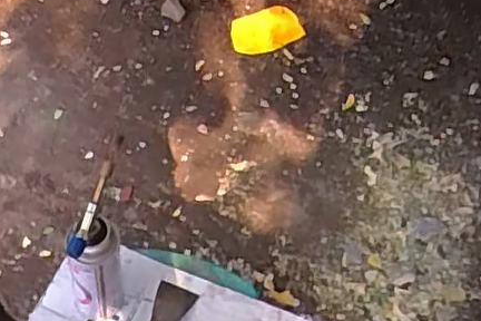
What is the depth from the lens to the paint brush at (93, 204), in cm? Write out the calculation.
Opposite edges: (123, 138), (70, 257)
Actual size across the view: about 15.3 cm
Size in pixels = sqrt((123 - 70)^2 + (257 - 138)^2) = 130 px
Focal length: about 670 px
Distance from the camera = focal length * actual size / size in pixels = 670 * 15.3 / 130 = 78.9 cm
